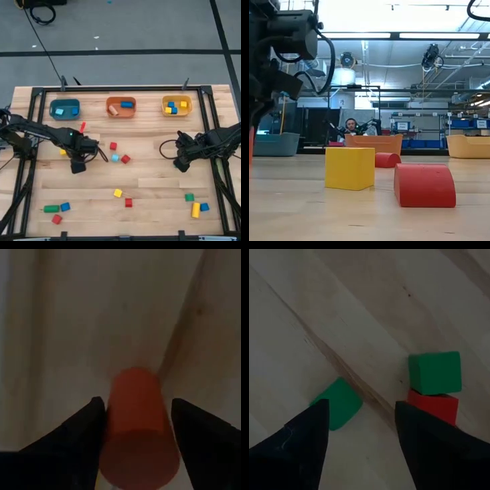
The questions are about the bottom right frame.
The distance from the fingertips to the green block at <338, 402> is seven centimetres.
